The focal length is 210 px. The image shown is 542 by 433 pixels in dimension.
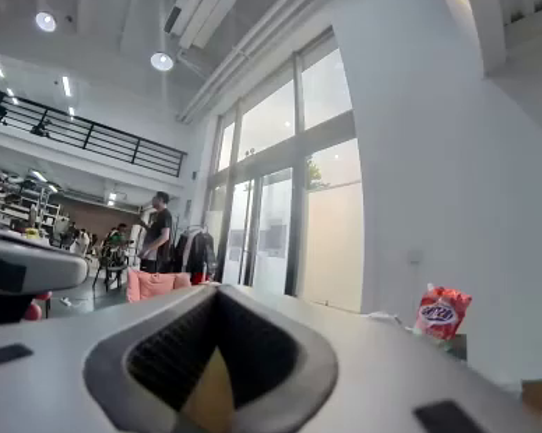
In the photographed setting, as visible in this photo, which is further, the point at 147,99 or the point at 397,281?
the point at 147,99

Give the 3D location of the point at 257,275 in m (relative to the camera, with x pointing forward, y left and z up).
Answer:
(2.945, 0.166, -0.826)

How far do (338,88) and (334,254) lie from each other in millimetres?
2033

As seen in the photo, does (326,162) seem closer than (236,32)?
Yes

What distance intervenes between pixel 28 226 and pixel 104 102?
3.323 meters

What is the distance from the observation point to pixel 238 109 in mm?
4199

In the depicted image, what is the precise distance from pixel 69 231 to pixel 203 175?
3942 mm

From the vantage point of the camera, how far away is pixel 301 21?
2609mm

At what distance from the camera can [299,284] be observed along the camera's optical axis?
2435mm

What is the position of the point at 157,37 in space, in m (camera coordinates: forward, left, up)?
(2.998, 2.238, 3.793)

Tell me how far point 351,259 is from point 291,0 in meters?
3.735

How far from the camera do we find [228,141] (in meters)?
4.349

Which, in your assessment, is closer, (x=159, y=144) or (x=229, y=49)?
(x=229, y=49)

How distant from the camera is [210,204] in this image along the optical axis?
4.410m

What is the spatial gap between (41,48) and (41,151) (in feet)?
8.642

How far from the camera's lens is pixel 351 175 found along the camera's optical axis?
88.58 inches

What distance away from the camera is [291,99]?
121.08 inches

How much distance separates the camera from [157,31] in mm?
2879

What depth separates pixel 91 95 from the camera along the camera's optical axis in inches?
124.45

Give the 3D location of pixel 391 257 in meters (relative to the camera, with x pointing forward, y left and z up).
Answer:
(1.518, -0.881, -0.313)

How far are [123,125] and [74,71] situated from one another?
178.2 cm
